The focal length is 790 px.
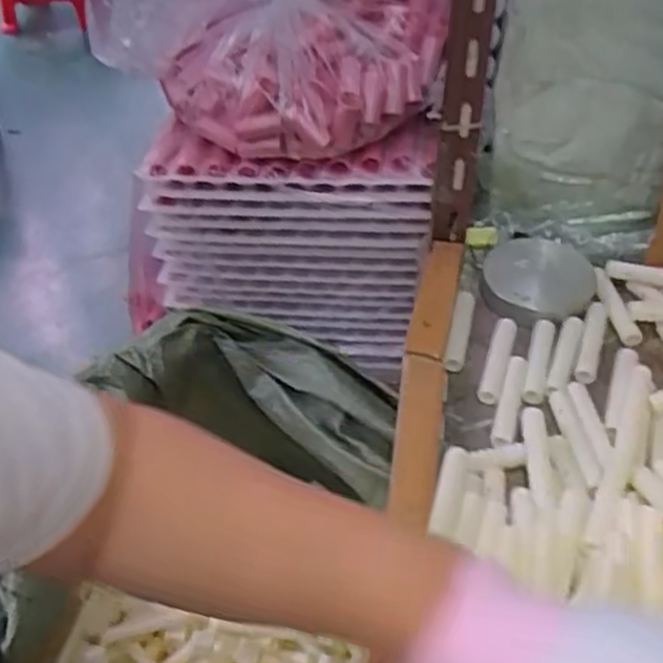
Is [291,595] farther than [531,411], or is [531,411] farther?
[531,411]

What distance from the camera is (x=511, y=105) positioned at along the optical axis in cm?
68.4

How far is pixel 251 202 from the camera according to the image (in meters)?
0.74

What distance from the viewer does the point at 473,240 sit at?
0.71 metres

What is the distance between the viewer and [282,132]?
70.0cm

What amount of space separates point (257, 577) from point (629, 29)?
46.3cm

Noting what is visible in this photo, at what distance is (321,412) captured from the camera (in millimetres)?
812

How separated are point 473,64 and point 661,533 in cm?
34.9

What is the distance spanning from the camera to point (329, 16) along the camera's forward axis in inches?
27.83

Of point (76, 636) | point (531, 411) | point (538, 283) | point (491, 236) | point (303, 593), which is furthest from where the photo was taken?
point (76, 636)

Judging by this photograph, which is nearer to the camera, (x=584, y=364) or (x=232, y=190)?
(x=584, y=364)

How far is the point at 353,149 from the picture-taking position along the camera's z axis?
28.73 inches

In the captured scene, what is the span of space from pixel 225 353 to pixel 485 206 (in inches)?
11.75

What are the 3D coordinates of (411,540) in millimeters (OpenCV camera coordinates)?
(32, 85, 329)

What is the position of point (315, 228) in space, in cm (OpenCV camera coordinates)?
(-1.6, -10.2, 76.6)

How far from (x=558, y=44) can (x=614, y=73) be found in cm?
4.9

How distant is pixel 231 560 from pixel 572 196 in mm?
494

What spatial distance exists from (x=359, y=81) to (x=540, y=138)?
0.17 m

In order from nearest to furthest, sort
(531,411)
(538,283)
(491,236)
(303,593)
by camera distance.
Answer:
(303,593) < (531,411) < (538,283) < (491,236)

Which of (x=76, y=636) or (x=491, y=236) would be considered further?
(x=76, y=636)

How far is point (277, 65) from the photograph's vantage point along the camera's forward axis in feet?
2.29

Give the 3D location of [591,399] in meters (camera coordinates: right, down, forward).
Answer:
(0.183, 0.047, 0.572)

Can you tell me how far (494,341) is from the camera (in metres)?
0.61
